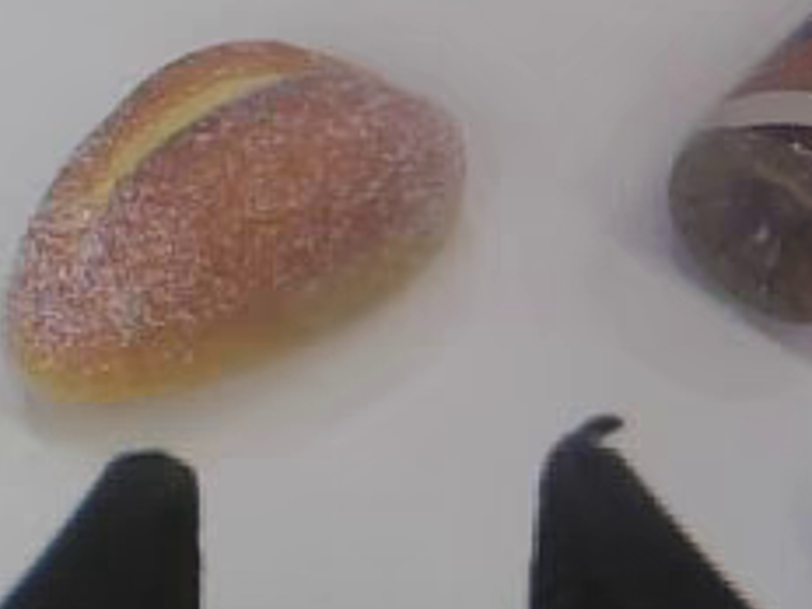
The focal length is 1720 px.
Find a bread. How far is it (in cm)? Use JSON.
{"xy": [267, 187], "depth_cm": 35.7}
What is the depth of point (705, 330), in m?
0.417
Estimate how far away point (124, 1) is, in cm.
46.9
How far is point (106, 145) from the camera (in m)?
0.371
